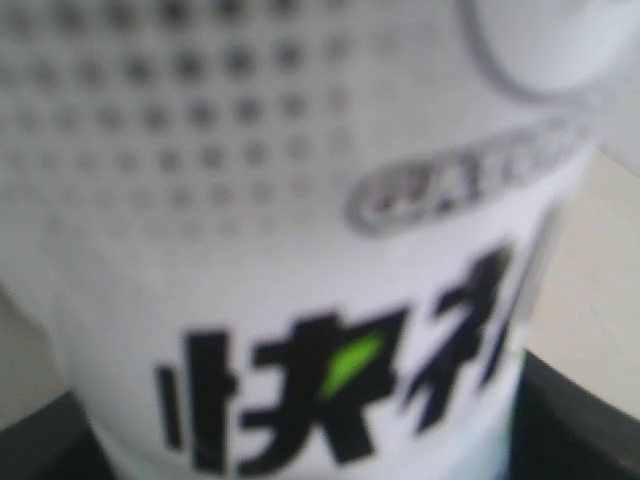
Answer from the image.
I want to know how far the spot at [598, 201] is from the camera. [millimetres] 264 millimetres from the camera.
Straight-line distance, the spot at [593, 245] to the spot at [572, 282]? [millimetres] I'd say 33 millimetres.
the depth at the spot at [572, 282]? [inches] Roughly 8.5 inches.
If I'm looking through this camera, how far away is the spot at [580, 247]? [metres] Looks like 0.234 metres.
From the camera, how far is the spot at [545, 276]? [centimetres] The depth is 21.3 centimetres.
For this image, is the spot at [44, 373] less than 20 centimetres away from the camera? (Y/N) Y
